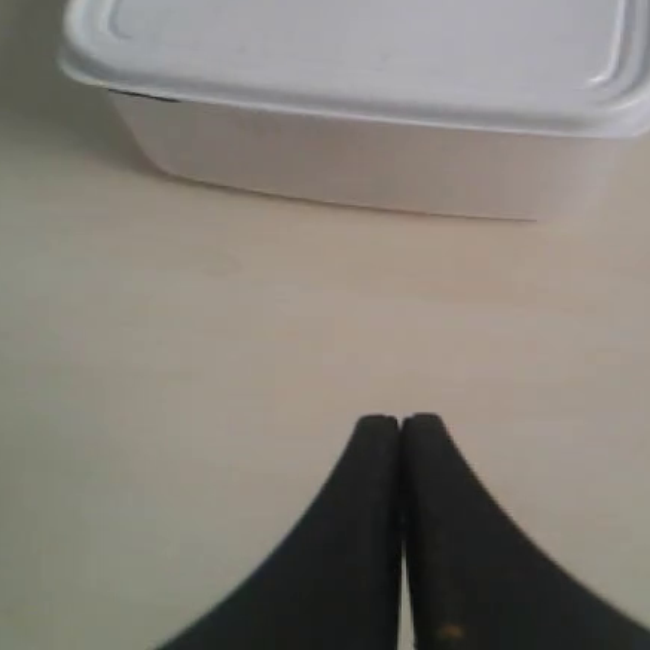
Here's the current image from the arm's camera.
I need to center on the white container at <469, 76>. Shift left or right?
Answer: right
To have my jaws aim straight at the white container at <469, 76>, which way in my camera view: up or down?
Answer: up
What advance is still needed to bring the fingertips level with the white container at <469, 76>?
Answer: 137 mm
